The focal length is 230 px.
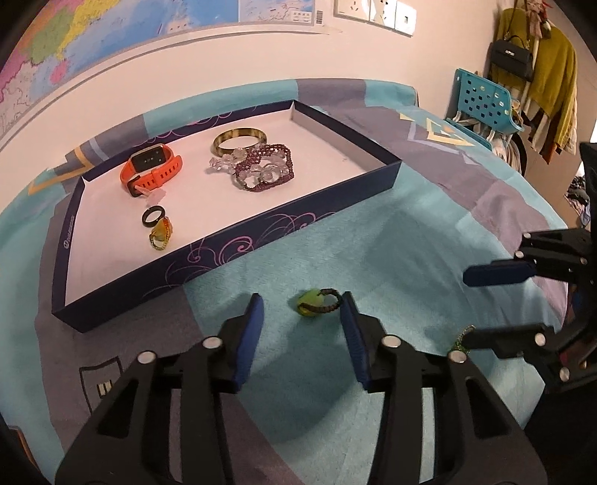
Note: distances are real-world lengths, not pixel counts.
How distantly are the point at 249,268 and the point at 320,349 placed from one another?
0.067 meters

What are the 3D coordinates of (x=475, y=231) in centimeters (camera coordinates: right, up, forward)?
(16.9, 0.8, 17.5)

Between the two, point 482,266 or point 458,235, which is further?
point 458,235

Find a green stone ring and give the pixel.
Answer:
(313, 303)

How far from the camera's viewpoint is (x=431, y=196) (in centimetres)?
20.4

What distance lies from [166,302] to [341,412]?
120mm

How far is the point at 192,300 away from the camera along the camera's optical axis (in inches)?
5.00

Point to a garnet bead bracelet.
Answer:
[267, 168]

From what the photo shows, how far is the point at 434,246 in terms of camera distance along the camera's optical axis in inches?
6.40

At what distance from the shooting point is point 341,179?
20.8 centimetres

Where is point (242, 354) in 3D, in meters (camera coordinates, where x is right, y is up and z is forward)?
(-0.022, -0.043, 0.077)

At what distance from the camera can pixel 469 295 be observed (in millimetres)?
134

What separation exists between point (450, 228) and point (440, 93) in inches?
27.84

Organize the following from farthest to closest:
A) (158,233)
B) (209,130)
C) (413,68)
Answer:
(413,68) > (209,130) > (158,233)

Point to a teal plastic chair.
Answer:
(481,100)

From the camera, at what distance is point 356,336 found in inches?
3.38

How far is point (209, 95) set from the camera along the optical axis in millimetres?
275

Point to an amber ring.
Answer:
[161, 232]

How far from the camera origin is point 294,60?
307mm

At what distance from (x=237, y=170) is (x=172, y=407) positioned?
0.188m

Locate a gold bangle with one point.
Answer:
(238, 141)

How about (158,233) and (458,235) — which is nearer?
(158,233)

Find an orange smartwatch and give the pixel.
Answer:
(150,168)
